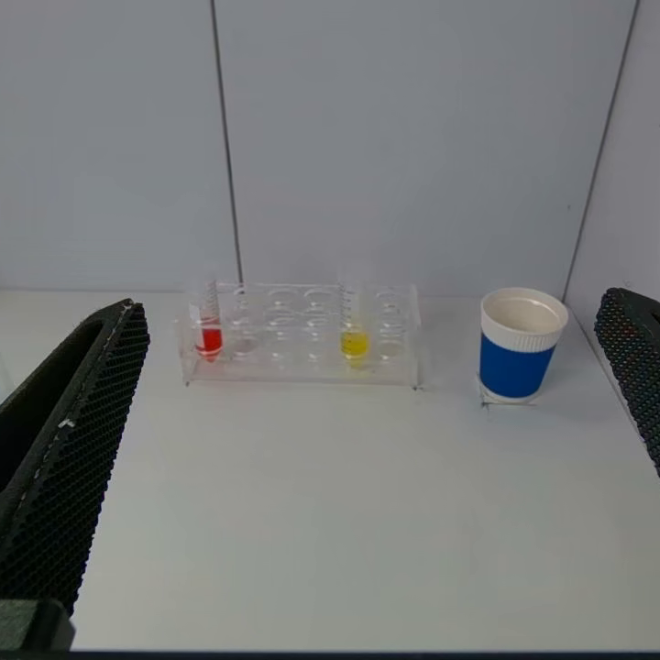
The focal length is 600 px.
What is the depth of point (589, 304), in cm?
64.9
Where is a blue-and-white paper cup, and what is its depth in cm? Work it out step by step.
Pixel: (523, 313)
Edge pixels: (521, 402), (526, 289)
Size in the image = sqrt((526 - 521)^2 + (402 - 289)^2) = 113 px
Physical size: about 10.5 cm
Distance = focal length * physical size / size in the image = 600 * 10.5 / 113 = 55.8 cm
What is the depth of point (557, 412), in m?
0.56
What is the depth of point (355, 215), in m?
0.68
